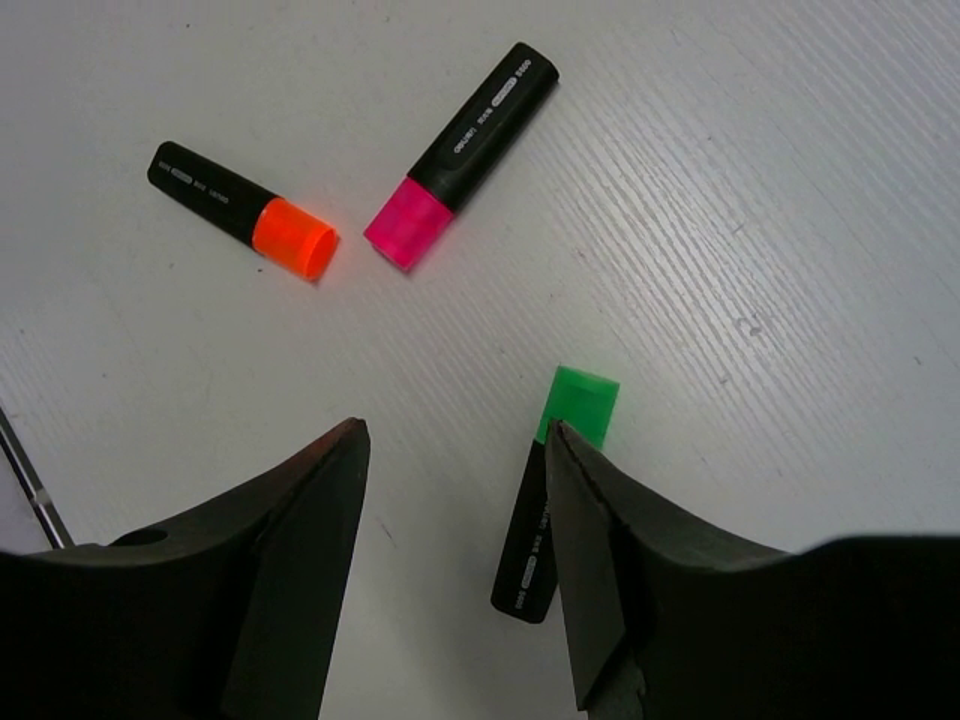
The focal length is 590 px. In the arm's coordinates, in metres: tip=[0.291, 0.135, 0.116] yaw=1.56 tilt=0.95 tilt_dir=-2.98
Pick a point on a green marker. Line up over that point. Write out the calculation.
Green marker: at (581, 398)
Where the gripper would land: (522, 417)
Error right in the picture: about 0.026 m
Error up in the picture: about 0.008 m
Picture right, in the arm's axes = (cos(yaw), sin(yaw)) = (cos(1.56), sin(1.56)) = (0.011, 1.000)
Picture up, in the arm's axes = (-sin(yaw), cos(yaw)) = (-1.000, 0.011)
Move = error right * picture right + error up * picture up = 0.026 * (0.011, 1.000) + 0.008 * (-1.000, 0.011) = (-0.008, 0.026) m
Target = tip + move = (0.291, 0.135) + (-0.008, 0.026) = (0.283, 0.161) m
Distance to move = sqrt((-0.008)^2 + 0.026^2) = 0.027 m
Lined up to begin with (within 0.02 m)? 0.027 >= 0.02, so no
